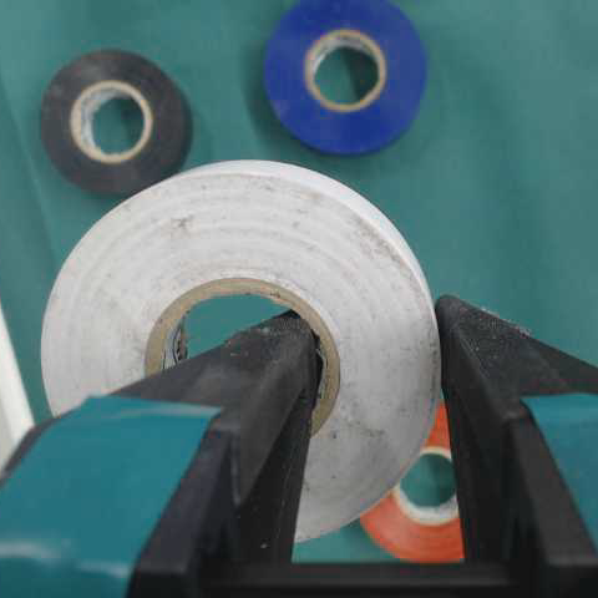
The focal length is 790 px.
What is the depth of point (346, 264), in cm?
14.2
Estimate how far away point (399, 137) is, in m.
0.380
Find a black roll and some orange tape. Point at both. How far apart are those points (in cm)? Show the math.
Black roll: pixel (96, 77), depth ~ 36.8 cm
Orange tape: pixel (417, 538), depth ~ 37.6 cm
Gap in the image plane ~ 26.4 cm
Depth gap = 37.6 - 36.8 = 0.8 cm
Distance = sqrt(gap in the image plane**2 + depth gap**2) = sqrt(26.4**2 + 0.8**2) = 26.4 cm
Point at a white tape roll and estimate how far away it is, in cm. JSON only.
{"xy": [278, 231], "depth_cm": 14.0}
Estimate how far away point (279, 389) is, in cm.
11.9
